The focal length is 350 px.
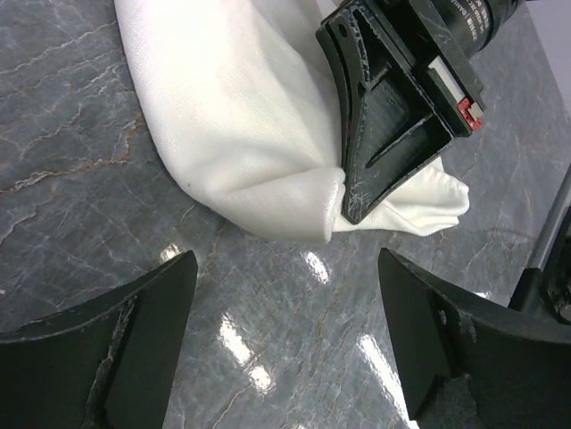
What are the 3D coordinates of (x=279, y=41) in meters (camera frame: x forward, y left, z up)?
(0.220, 0.007, 0.110)

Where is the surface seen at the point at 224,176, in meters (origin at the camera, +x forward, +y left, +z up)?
(0.173, 0.033, 0.019)

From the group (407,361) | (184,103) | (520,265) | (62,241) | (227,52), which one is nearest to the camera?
(407,361)

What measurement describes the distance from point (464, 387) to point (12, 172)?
0.171m

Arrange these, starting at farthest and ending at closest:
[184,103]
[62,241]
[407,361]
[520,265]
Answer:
[520,265]
[184,103]
[62,241]
[407,361]

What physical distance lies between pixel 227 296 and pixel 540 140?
1.679 ft

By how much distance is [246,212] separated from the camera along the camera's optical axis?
166 millimetres

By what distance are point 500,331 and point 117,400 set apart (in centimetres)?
8.6

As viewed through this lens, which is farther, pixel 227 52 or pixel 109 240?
pixel 227 52

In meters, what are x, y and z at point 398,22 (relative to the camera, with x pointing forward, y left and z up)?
(0.182, -0.057, 0.101)

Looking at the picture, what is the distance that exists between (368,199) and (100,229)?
151 mm

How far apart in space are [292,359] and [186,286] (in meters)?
0.093

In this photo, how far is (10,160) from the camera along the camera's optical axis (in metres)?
0.138

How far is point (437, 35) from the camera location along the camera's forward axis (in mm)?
177

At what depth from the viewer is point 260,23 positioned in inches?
8.28

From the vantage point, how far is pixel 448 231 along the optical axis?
1.028ft

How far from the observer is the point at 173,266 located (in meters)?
0.123

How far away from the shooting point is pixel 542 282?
15.93 inches

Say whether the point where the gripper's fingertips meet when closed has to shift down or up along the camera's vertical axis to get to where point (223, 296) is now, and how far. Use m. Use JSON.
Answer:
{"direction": "down", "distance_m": 0.023}

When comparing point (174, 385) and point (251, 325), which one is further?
point (251, 325)

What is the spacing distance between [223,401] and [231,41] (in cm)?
19.4

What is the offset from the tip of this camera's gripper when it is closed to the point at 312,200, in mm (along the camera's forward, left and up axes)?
(11, -12, 26)

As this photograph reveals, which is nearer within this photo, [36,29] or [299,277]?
[36,29]

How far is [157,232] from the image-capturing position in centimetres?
16.7

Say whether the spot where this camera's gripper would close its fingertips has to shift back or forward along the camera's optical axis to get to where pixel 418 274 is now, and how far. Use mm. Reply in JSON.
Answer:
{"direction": "back", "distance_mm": 37}

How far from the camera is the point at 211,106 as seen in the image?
18.7 cm

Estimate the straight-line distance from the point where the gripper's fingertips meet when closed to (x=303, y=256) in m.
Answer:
0.067
